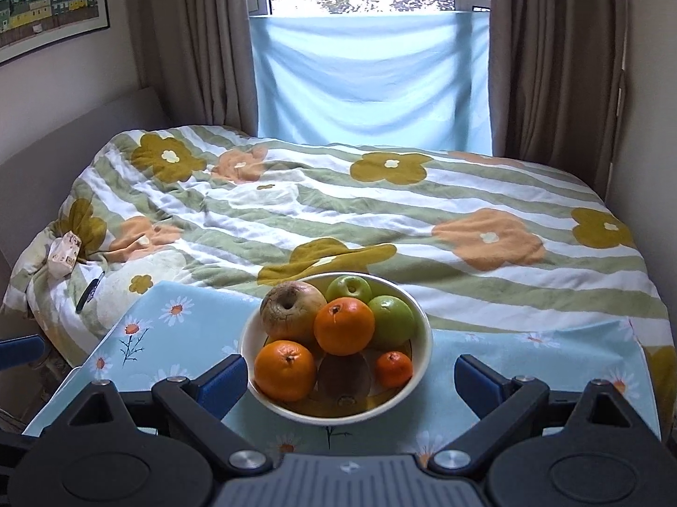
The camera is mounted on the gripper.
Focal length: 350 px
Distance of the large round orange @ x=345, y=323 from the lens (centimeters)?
It's 30.6 cm away.
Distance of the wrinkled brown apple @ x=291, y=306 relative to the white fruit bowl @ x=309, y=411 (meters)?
About 0.108 m apart.
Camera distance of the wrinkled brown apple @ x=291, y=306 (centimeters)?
That's 35.0 cm.
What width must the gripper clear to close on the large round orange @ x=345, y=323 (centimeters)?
My estimate is 5.6 cm.
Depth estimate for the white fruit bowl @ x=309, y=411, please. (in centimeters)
Roughly 30.1 cm from the viewpoint.
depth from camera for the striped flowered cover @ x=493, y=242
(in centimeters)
Roughly 78.9 cm.
